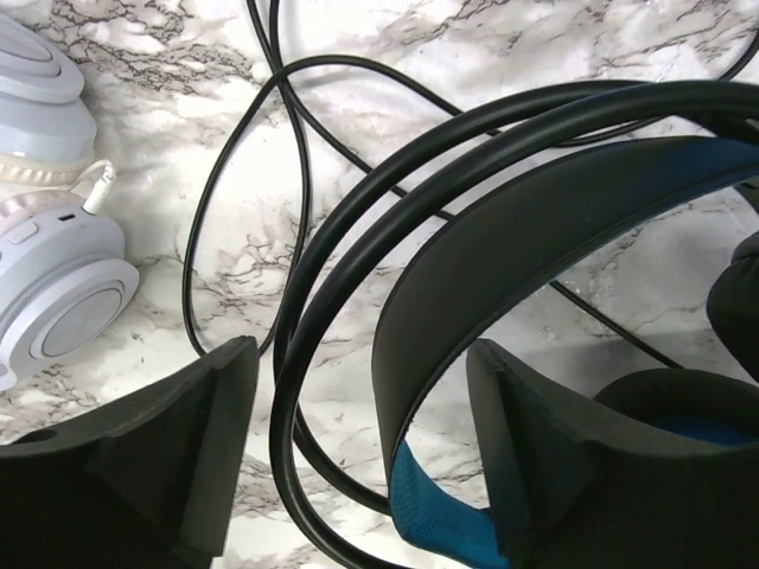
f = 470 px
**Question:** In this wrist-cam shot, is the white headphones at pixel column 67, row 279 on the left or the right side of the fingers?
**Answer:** Looks like left.

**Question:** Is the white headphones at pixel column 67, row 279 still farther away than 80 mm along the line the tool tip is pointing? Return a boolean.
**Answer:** false

